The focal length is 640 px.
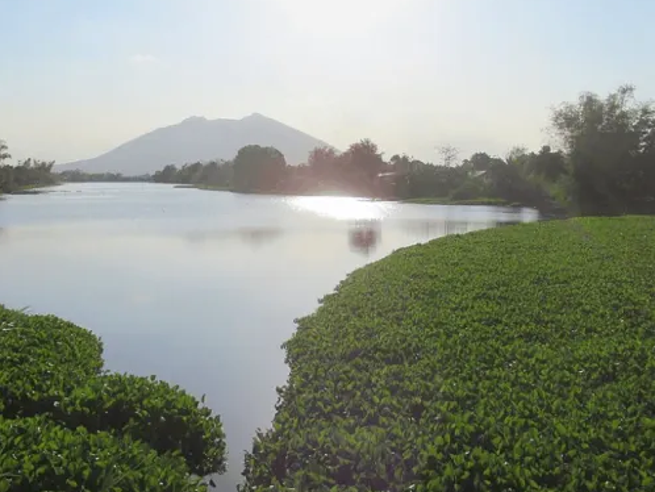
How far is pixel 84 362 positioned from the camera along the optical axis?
750 cm

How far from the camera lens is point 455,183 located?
5880cm

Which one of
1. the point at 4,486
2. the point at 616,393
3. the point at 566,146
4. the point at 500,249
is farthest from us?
the point at 566,146

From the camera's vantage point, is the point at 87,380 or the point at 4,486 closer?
the point at 4,486

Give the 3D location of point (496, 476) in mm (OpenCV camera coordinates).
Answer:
(1121, 1521, 4343)

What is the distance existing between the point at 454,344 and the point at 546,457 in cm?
304

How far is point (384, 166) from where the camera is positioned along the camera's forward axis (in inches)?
2801

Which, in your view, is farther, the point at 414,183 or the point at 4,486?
the point at 414,183

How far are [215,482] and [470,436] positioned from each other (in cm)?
235

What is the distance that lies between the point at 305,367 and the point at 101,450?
3253 mm

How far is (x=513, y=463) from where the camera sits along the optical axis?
14.7ft

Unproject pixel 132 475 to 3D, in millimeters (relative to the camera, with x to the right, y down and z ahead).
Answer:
(-1323, 1548, 4452)

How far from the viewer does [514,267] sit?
12.8 meters

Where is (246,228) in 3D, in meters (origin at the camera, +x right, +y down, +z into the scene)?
(-3.70, -0.84, 29.32)

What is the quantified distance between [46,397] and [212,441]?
5.03ft

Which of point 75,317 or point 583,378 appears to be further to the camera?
point 75,317

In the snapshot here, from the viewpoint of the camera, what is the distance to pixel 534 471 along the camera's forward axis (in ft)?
14.2

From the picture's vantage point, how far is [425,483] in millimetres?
4431

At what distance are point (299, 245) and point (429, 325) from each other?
15039 mm

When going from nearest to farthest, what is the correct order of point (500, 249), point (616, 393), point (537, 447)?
point (537, 447), point (616, 393), point (500, 249)

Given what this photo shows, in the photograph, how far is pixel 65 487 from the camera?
167 inches

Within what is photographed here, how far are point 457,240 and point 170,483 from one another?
16.3m

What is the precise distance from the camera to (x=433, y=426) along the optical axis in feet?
17.1
